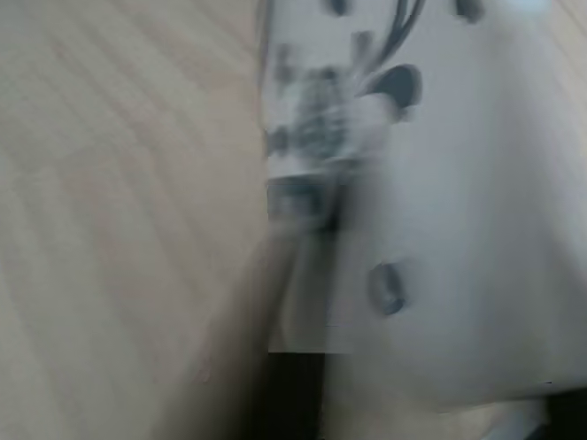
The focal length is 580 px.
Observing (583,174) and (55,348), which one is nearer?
(55,348)

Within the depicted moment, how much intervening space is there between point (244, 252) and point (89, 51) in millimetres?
75

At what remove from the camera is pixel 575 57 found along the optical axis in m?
0.21

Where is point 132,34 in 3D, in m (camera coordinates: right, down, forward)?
(-0.047, -0.055, 0.178)

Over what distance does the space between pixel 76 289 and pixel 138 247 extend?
0.66 inches

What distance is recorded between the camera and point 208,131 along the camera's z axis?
0.554 feet

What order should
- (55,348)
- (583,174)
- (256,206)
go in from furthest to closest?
(583,174) > (256,206) > (55,348)

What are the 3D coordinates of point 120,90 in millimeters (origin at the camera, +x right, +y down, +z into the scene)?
(-47, -36, 170)

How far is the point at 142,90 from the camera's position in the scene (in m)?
0.17

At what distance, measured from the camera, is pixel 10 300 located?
142 mm

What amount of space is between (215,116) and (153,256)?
45mm

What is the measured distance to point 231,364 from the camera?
14.4cm

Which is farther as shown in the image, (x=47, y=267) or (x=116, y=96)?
(x=116, y=96)

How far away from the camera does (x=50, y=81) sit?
0.549 feet

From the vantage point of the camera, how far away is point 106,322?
0.14 metres

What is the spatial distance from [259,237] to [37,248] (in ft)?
0.17

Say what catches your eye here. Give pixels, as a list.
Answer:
- bag (434, 165)

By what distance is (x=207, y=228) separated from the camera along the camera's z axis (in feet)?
0.52
